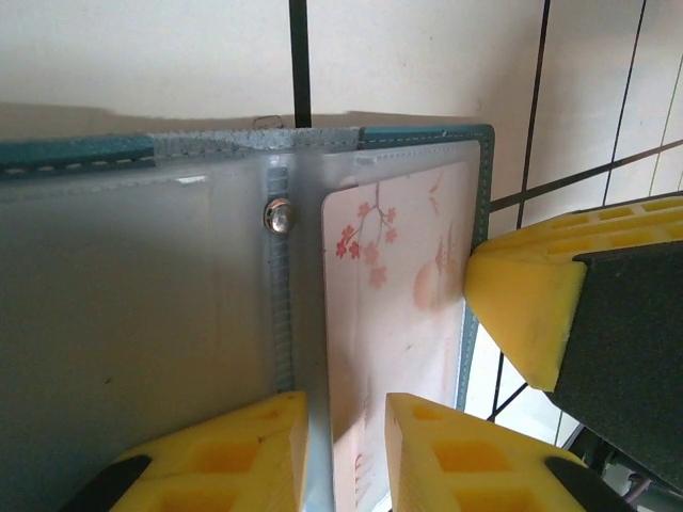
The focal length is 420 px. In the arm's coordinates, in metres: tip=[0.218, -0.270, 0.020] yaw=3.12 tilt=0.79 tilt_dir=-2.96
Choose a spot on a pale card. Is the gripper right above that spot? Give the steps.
Pale card: pixel (406, 268)
Going straight down, the gripper lands at: (339, 407)
Offset right in the picture ≈ 0.023 m
Offset up in the picture ≈ 0.028 m
Picture right, in the arm's axes = (cos(yaw), sin(yaw)) = (cos(3.12), sin(3.12)) = (-1.000, 0.022)
Picture up, in the arm's axes = (-sin(yaw), cos(yaw)) = (-0.022, -1.000)
Move = offset right * picture right + offset up * picture up = 0.023 * (-1.000, 0.022) + 0.028 * (-0.022, -1.000) = (-0.024, -0.027) m
Target = tip + move = (0.218, -0.270) + (-0.024, -0.027) = (0.194, -0.297) m
Distance to move = sqrt((-0.024)^2 + (-0.027)^2) = 0.036 m
Lined up (within 0.02 m)? 0.036 >= 0.02, so no
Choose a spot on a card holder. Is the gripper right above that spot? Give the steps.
Card holder: pixel (427, 133)
Going straight down, the gripper lands at: (339, 407)
Offset right in the picture ≈ 0.034 m
Offset up in the picture ≈ 0.059 m
Picture right, in the arm's axes = (cos(yaw), sin(yaw)) = (cos(3.12), sin(3.12)) = (-1.000, 0.022)
Picture up, in the arm's axes = (-sin(yaw), cos(yaw)) = (-0.022, -1.000)
Move = offset right * picture right + offset up * picture up = 0.034 * (-1.000, 0.022) + 0.059 * (-0.022, -1.000) = (-0.035, -0.058) m
Target = tip + move = (0.218, -0.270) + (-0.035, -0.058) = (0.183, -0.328) m
Distance to move = sqrt((-0.035)^2 + (-0.058)^2) = 0.068 m
Lined up (within 0.02 m)? 0.068 >= 0.02, so no
